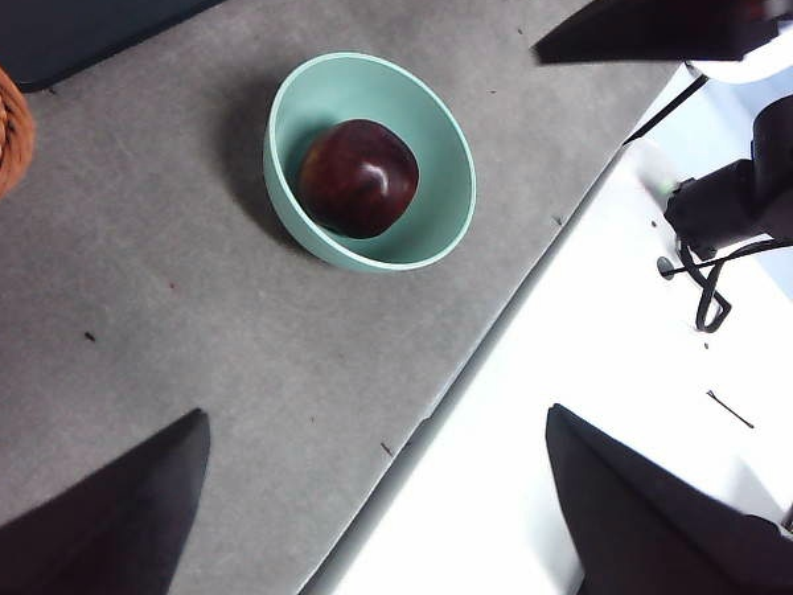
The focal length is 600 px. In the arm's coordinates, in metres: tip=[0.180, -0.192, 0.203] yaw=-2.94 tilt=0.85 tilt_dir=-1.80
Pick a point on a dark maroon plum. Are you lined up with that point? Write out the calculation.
Dark maroon plum: at (360, 175)
Going straight down, the gripper lands at: (212, 481)
Gap right in the picture ≈ 0.047 m
Gap up in the picture ≈ 0.144 m
Picture right, in the arm's axes = (cos(yaw), sin(yaw)) = (cos(-2.94), sin(-2.94)) = (-0.980, -0.200)
Picture up, in the arm's axes = (-sin(yaw), cos(yaw)) = (0.200, -0.980)
Move = gap right * picture right + gap up * picture up = 0.047 * (-0.980, -0.200) + 0.144 * (0.200, -0.980) = (-0.017, -0.151) m
New position = tip + move = (0.180, -0.192) + (-0.017, -0.151) = (0.163, -0.343) m
Distance to move = sqrt((-0.017)^2 + (-0.151)^2) = 0.152 m
Lined up (within 0.02 m)? 0.152 >= 0.02, so no
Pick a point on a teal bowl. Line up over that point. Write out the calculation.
Teal bowl: at (339, 86)
Going straight down, the gripper lands at: (212, 481)
Gap right in the picture ≈ 0.039 m
Gap up in the picture ≈ 0.205 m
Picture right, in the arm's axes = (cos(yaw), sin(yaw)) = (cos(-2.94), sin(-2.94)) = (-0.980, -0.200)
Picture up, in the arm's axes = (-sin(yaw), cos(yaw)) = (0.200, -0.980)
Move = gap right * picture right + gap up * picture up = 0.039 * (-0.980, -0.200) + 0.205 * (0.200, -0.980) = (0.003, -0.209) m
New position = tip + move = (0.180, -0.192) + (0.003, -0.209) = (0.183, -0.401) m
Distance to move = sqrt(0.003^2 + (-0.209)^2) = 0.209 m
Lined up already (within 0.02 m)? 0.209 >= 0.02, so no
